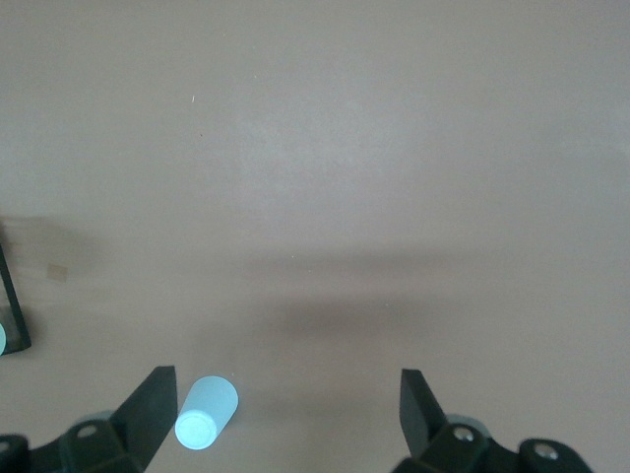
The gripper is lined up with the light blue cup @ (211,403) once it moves 132 millimetres left and 206 millimetres down.
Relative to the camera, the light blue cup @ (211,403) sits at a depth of 518 millimetres.
